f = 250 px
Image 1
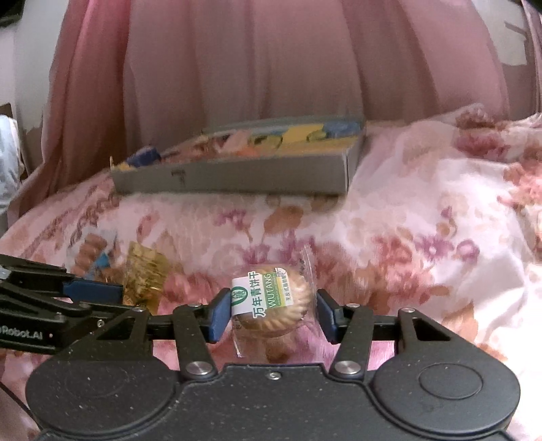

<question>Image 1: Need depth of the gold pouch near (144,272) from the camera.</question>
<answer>173 mm</answer>
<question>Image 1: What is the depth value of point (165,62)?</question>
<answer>445 mm</answer>
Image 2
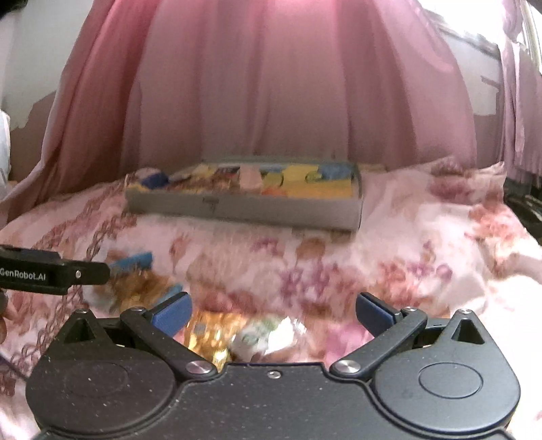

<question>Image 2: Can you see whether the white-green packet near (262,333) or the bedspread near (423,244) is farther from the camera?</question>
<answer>the bedspread</answer>
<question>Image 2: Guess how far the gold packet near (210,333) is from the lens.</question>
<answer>217 mm</answer>
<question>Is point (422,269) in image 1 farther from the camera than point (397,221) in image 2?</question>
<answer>no</answer>
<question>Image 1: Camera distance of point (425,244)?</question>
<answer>183 mm</answer>
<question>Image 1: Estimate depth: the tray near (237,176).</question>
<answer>242 mm</answer>
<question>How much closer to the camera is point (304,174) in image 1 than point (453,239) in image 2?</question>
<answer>56 mm</answer>
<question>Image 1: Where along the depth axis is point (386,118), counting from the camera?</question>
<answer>488 mm</answer>
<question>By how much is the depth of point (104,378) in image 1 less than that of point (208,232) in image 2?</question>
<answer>261 mm</answer>
